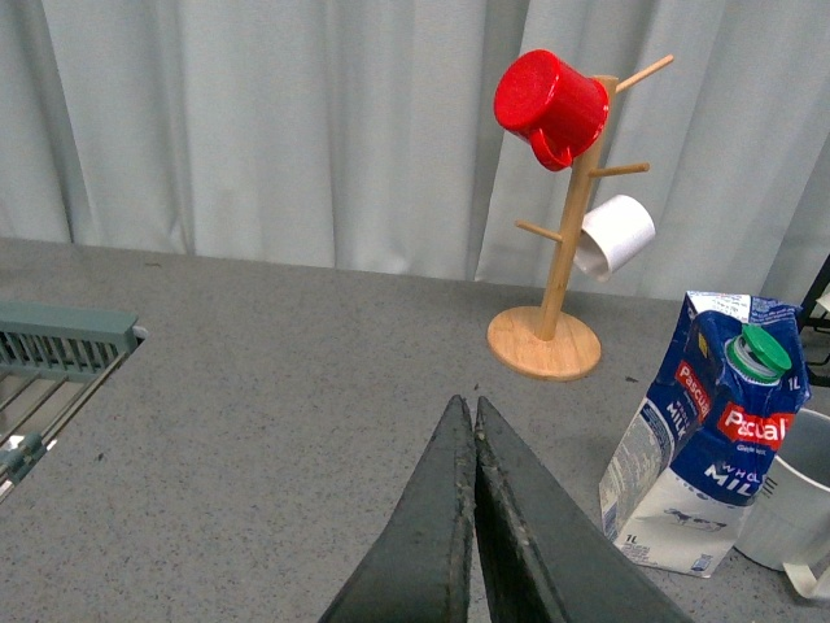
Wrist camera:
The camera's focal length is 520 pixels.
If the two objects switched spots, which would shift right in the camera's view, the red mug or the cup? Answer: the red mug
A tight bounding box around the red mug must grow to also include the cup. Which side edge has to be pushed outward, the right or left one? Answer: right
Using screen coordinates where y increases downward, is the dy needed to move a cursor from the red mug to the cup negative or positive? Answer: positive
